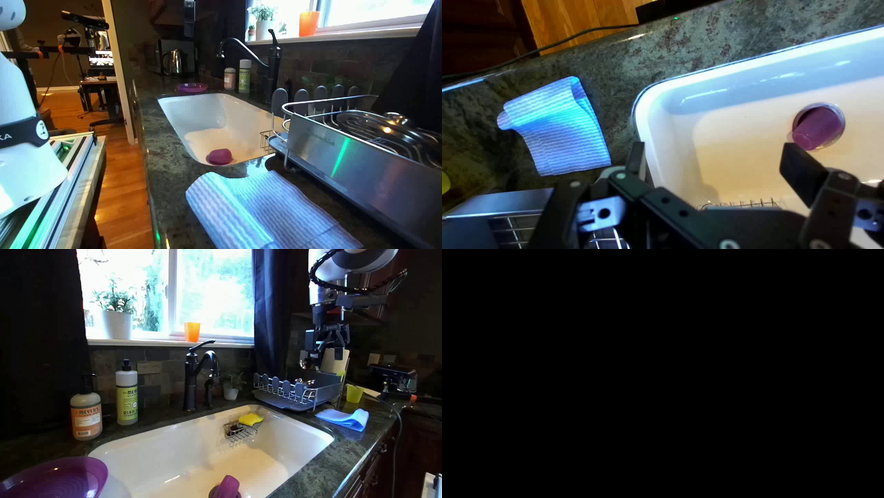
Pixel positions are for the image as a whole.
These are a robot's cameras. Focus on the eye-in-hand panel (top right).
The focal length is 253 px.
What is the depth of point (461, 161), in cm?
54.4
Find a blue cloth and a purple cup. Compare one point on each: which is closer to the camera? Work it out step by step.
Blue cloth: at (559, 128), depth: about 45.7 cm
Purple cup: at (818, 128), depth: about 57.5 cm
Depths: 45.7 < 57.5
Closer: blue cloth
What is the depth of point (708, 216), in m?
0.080
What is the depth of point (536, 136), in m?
0.475
